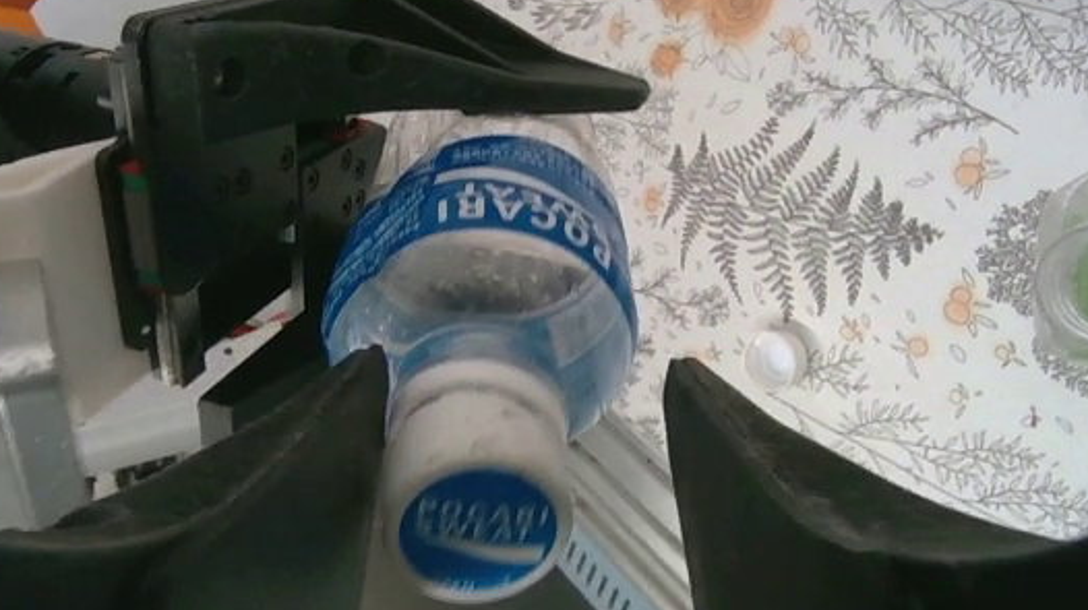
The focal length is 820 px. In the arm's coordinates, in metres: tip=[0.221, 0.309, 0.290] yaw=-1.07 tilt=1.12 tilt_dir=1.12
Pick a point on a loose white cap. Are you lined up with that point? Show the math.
Loose white cap: at (776, 356)
Spot straight below the gripper: (526, 368)
Gap right in the image ≈ -0.125 m, after correcting for the viewing angle (in raw pixels, the point is right of the landing spot)
Gap up in the image ≈ -0.040 m
Image right, in the arm's axes = (cos(yaw), sin(yaw)) = (cos(-1.07), sin(-1.07)) = (0.480, -0.877)
Image up, in the arm's axes = (-sin(yaw), cos(yaw)) = (0.877, 0.480)
Move = gap right × image right + gap up × image up = -0.125 × (0.480, -0.877) + (-0.040) × (0.877, 0.480) = (-0.095, 0.090) m
Goal = tip + move = (0.221, 0.309) + (-0.095, 0.090) = (0.126, 0.399) m
Length of the move = √((-0.095)² + 0.090²) = 0.131 m
Lined up (within 0.02 m)? 0.131 ≥ 0.02, so no
